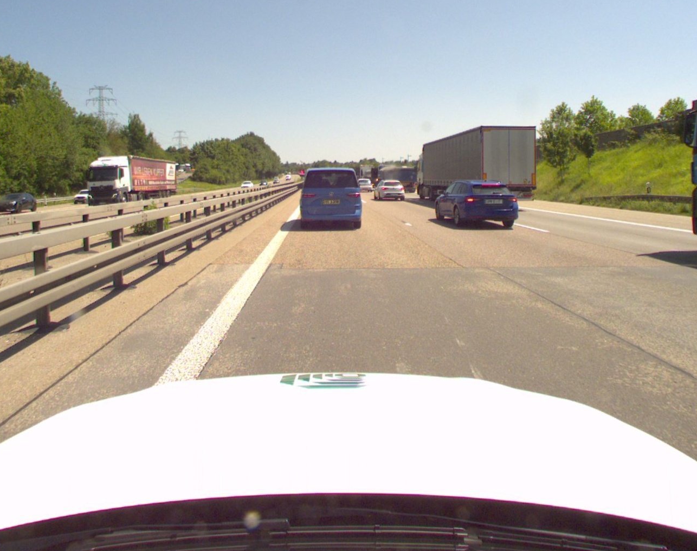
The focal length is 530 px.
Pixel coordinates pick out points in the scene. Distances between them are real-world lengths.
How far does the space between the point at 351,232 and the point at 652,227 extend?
9.15 meters

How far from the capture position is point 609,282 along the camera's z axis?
312 inches

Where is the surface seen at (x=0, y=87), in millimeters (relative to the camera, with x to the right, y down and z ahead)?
(-44184, -23090, 60647)

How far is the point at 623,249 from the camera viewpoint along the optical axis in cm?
1147

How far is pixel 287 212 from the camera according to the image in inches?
929

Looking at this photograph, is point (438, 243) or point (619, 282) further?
point (438, 243)

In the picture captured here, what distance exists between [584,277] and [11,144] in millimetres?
62394

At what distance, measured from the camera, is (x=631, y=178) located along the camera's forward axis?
1346 inches

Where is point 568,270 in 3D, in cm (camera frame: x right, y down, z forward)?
(349, -13, 882)

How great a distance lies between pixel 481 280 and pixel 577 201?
2748cm

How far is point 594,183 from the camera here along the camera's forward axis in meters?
39.0

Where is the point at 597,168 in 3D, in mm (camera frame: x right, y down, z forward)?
(19989, -8687, 43014)

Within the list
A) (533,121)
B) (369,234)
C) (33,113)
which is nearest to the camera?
(369,234)

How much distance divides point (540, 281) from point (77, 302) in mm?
6314

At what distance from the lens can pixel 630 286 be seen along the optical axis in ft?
25.4

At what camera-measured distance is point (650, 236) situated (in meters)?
13.9

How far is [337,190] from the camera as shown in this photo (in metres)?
15.1

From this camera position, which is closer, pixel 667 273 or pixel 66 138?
pixel 667 273

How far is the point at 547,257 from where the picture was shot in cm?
1021

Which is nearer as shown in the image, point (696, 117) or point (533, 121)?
point (696, 117)

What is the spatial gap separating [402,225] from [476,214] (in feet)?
8.62

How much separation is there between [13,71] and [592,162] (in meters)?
68.6

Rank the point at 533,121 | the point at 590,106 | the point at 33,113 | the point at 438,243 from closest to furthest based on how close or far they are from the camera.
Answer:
1. the point at 438,243
2. the point at 533,121
3. the point at 33,113
4. the point at 590,106
